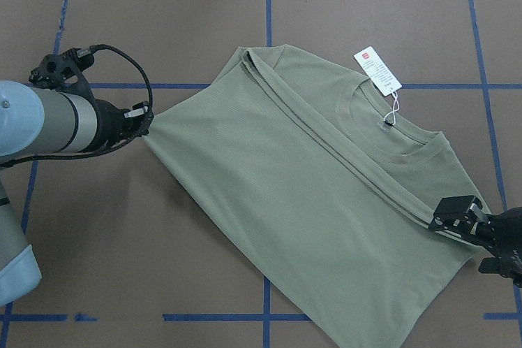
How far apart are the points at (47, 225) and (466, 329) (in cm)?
68.9
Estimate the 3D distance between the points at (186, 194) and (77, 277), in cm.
21.3
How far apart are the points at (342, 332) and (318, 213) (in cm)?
18.6
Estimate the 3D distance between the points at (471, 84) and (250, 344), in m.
0.595
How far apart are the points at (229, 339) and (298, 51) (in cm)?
51.7
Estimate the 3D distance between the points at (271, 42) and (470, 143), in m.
0.408
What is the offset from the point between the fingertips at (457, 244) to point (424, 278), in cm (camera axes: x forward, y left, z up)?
9.2, 1.8, -7.1
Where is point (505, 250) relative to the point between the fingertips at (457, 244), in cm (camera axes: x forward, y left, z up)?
-13.3, -0.4, 2.1
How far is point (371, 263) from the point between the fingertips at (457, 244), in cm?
14.5
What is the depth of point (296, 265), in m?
0.770
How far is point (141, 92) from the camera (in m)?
0.891
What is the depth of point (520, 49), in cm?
93.2
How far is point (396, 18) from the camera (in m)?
0.952
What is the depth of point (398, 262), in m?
0.770
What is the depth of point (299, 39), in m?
0.936
